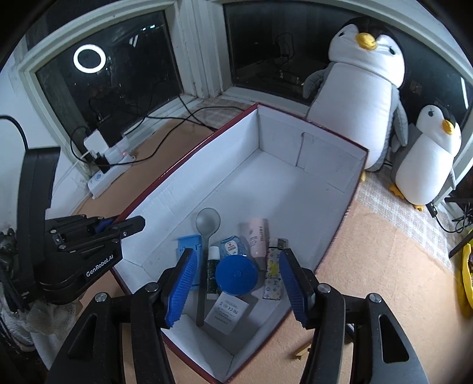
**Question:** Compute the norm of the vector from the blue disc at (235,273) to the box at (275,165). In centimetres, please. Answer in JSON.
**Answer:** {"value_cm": 20.6}

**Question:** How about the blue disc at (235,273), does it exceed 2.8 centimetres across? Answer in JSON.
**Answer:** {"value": true}

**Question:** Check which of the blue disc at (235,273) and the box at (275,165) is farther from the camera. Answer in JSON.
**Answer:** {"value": "box"}

